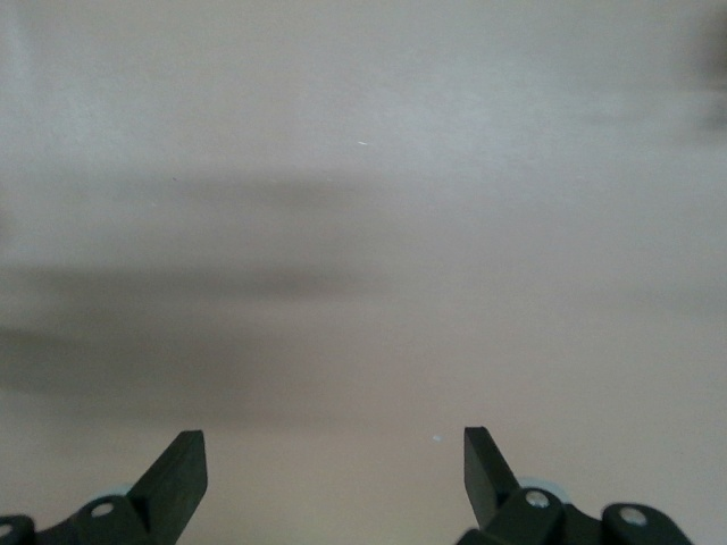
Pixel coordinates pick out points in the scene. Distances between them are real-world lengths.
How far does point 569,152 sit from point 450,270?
0.176 metres

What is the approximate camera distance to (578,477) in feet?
1.867

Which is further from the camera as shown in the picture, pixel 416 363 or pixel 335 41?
pixel 416 363

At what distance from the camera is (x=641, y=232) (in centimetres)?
47.9

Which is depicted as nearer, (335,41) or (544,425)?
(335,41)

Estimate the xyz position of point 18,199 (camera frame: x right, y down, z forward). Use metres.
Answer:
(-0.389, -0.084, 0.487)

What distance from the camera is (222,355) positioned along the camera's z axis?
53.5 centimetres

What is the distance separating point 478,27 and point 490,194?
16.4 centimetres

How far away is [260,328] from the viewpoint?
52.3cm

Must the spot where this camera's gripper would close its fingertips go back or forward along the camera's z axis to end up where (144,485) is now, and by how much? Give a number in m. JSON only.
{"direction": "back", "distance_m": 0.049}

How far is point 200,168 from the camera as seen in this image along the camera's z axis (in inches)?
18.63

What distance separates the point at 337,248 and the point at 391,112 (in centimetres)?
15.4

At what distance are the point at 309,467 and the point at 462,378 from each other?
0.766ft

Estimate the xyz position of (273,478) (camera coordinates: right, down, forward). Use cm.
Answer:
(-12.4, 27.2, 58.2)

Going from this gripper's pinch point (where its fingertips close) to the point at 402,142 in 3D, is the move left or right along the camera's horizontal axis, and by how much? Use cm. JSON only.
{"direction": "right", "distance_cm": 4.9}

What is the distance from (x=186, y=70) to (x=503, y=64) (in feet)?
1.054

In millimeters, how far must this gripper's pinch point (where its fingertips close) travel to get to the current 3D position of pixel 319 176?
352

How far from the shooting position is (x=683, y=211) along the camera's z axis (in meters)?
0.472

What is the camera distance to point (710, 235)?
478 mm

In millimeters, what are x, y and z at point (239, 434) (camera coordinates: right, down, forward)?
(-164, 206, 564)

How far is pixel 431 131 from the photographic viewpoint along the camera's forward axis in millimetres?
457

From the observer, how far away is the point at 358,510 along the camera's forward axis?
593mm

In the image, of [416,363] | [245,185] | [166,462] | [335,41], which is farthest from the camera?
[416,363]

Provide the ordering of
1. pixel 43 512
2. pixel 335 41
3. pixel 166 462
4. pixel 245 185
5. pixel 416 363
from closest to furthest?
pixel 166 462
pixel 335 41
pixel 245 185
pixel 416 363
pixel 43 512

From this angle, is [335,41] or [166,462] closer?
[166,462]

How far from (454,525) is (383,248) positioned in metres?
0.399

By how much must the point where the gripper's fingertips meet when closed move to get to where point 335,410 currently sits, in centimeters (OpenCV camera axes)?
(-2.8, 11.1, 38.7)
